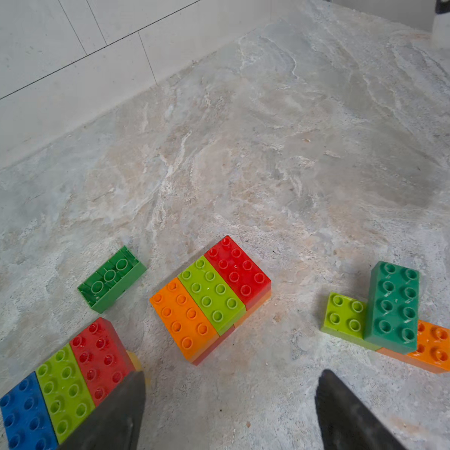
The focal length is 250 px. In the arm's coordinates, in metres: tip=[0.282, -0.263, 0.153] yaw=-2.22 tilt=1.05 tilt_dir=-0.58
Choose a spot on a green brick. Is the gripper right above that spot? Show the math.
Green brick: pixel (215, 297)
Where the gripper would land: (252, 396)
Gap right in the picture ≈ -0.026 m
Gap up in the picture ≈ 0.068 m
Picture right, in the arm's axes = (cos(yaw), sin(yaw)) = (cos(-2.22), sin(-2.22)) = (-0.605, -0.797)
Picture up, in the arm's axes = (-sin(yaw), cos(yaw)) = (0.797, -0.605)
Move = gap right * picture right + gap up * picture up = -0.026 * (-0.605, -0.797) + 0.068 * (0.797, -0.605) = (0.070, -0.020) m
Target = tip + move = (0.282, -0.263) + (0.070, -0.020) = (0.352, -0.283) m
Length of the move = sqrt(0.070^2 + (-0.020)^2) = 0.073 m
Lined up (within 0.02 m)? 0.073 >= 0.02, so no
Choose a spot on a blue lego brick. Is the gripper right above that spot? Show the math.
Blue lego brick: pixel (27, 420)
Where the gripper would land: (252, 396)
Gap right in the picture ≈ -0.170 m
Gap up in the picture ≈ -0.016 m
Picture right, in the arm's axes = (cos(yaw), sin(yaw)) = (cos(-2.22), sin(-2.22)) = (-0.605, -0.797)
Picture up, in the arm's axes = (-sin(yaw), cos(yaw)) = (0.797, -0.605)
Move = gap right * picture right + gap up * picture up = -0.170 * (-0.605, -0.797) + (-0.016) * (0.797, -0.605) = (0.090, 0.145) m
Target = tip + move = (0.282, -0.263) + (0.090, 0.145) = (0.372, -0.118) m
Length of the move = sqrt(0.090^2 + 0.145^2) = 0.171 m
Lined up (within 0.02 m)? 0.171 >= 0.02, so no
